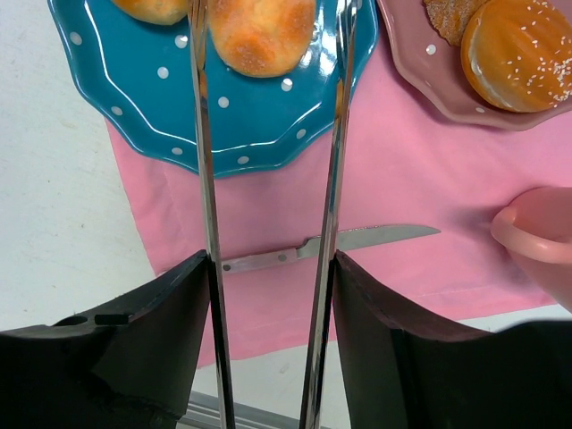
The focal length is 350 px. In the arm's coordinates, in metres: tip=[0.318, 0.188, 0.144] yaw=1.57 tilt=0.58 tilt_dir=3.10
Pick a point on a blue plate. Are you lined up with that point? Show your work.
Blue plate: at (170, 116)
Spot straight below the gripper: (274, 191)
Error right in the picture ≈ -0.072 m
Error up in the picture ≈ 0.056 m
Picture right, in the arm's axes = (cos(yaw), sin(yaw)) = (cos(1.57), sin(1.57)) = (0.001, 1.000)
Picture up, in the arm's axes = (-sin(yaw), cos(yaw)) = (-1.000, 0.001)
Move = error right × picture right + error up × picture up = -0.072 × (0.001, 1.000) + 0.056 × (-1.000, 0.001) = (-0.056, -0.072) m
Target = tip + move = (0.318, 0.188) + (-0.056, -0.072) = (0.262, 0.116) m
Distance to move = √((-0.056)² + (-0.072)²) = 0.091 m
Lined up (within 0.02 m)? 0.091 ≥ 0.02, so no
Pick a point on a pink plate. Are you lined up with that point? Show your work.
Pink plate: at (420, 85)
Spot straight below the gripper: (274, 191)
Error right in the picture ≈ 0.097 m
Error up in the picture ≈ 0.077 m
Picture right, in the arm's axes = (cos(yaw), sin(yaw)) = (cos(1.57), sin(1.57)) = (0.001, 1.000)
Picture up, in the arm's axes = (-sin(yaw), cos(yaw)) = (-1.000, 0.001)
Move = error right × picture right + error up × picture up = 0.097 × (0.001, 1.000) + 0.077 × (-1.000, 0.001) = (-0.077, 0.097) m
Target = tip + move = (0.318, 0.188) + (-0.077, 0.097) = (0.241, 0.285) m
Distance to move = √((-0.077)² + 0.097²) = 0.124 m
Lined up (within 0.02 m)? 0.124 ≥ 0.02, so no
